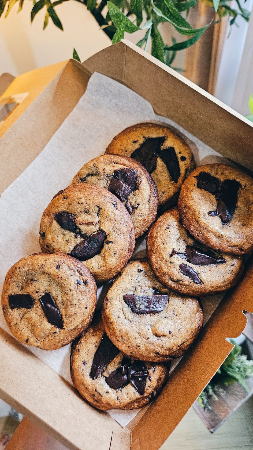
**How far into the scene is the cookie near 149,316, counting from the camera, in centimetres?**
~30.9cm

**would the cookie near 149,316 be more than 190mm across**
no

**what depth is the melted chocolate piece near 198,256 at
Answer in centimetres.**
~31.0cm

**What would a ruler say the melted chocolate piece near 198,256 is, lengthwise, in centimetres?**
~4.9cm

